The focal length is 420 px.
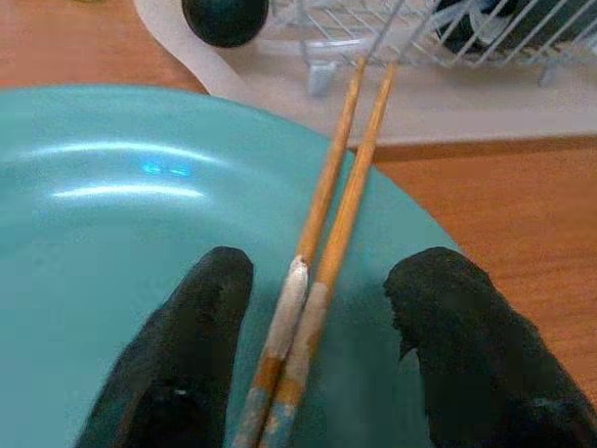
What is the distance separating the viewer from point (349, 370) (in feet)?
0.389

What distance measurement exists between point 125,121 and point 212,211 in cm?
4.8

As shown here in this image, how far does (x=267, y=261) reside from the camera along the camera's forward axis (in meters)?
0.145

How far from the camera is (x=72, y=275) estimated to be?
5.18 inches

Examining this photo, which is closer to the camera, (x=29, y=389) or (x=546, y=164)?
(x=29, y=389)

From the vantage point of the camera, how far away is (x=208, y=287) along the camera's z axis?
80mm

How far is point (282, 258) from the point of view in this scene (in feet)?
0.475

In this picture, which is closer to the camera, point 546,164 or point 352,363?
point 352,363

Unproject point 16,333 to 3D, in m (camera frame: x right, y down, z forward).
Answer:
(-0.082, 0.032, 0.117)

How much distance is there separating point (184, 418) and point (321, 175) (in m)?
0.107

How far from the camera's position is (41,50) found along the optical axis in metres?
0.244

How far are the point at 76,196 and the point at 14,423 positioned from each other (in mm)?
75

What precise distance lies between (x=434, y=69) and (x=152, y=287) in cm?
24.2

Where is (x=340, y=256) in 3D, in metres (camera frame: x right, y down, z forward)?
(0.013, 0.011, 0.133)

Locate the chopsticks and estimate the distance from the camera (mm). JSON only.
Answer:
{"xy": [352, 194], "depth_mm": 147}

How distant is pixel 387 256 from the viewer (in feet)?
0.448

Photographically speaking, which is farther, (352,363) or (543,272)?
(543,272)

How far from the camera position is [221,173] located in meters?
0.156
